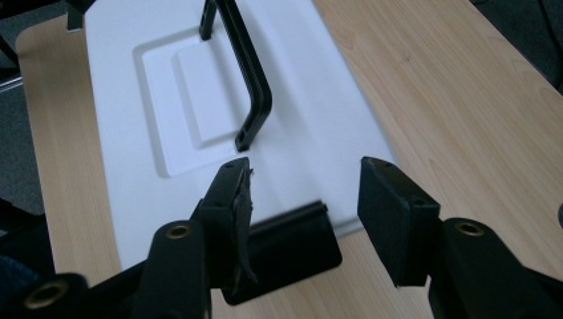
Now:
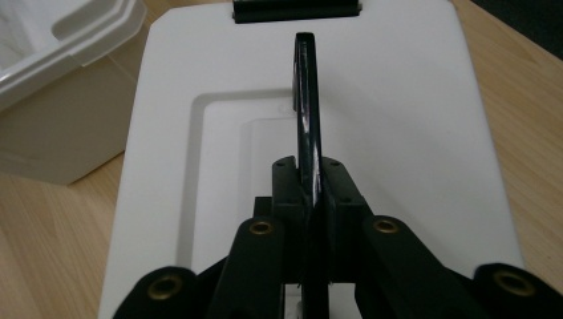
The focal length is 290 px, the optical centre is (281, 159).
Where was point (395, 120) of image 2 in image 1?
out of view
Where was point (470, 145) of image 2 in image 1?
out of view
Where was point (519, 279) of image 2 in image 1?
on the gripper
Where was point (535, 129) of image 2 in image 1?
out of view
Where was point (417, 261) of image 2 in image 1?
on the gripper
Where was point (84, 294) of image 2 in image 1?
out of view
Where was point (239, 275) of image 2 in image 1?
on the gripper
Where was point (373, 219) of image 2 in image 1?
on the gripper
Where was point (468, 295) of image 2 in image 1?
on the gripper
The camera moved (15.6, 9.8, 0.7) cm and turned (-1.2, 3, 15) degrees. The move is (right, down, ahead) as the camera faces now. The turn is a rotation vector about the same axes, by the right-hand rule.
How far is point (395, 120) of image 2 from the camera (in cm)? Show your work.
Match in image 1: out of view, so can't triangulate
Depth ≈ 16.3 cm
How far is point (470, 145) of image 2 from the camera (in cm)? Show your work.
Match in image 1: out of view, so can't triangulate
Depth ≈ 15.0 cm
